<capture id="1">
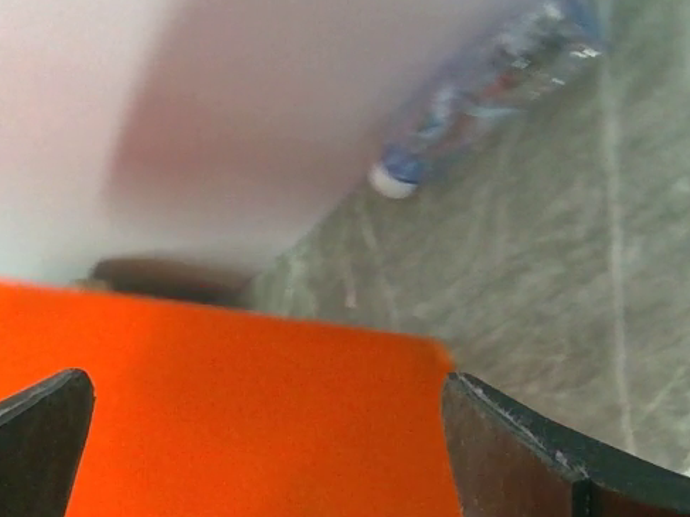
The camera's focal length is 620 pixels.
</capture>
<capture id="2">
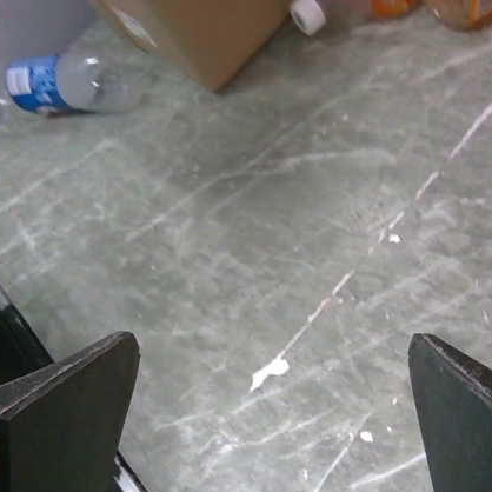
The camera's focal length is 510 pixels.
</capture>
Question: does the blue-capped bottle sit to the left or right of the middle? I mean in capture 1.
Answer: Right.

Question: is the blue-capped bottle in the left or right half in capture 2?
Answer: Left.

